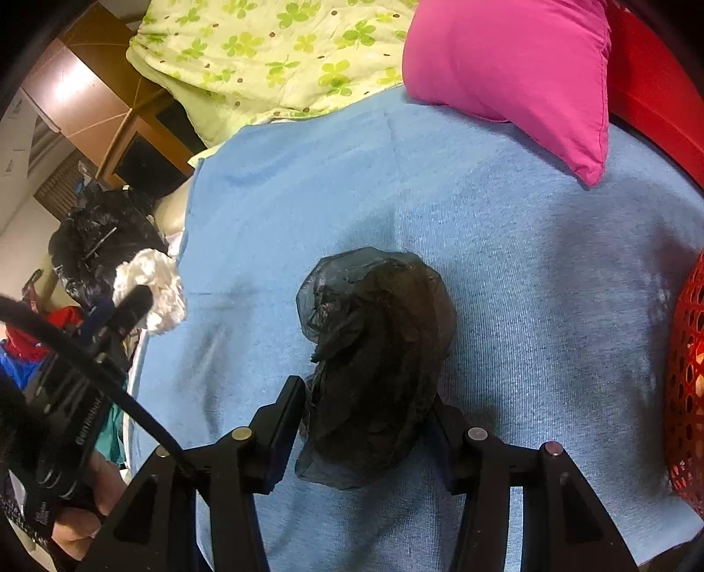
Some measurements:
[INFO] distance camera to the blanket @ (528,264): 14.2 cm
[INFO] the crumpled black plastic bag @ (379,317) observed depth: 9.6 cm
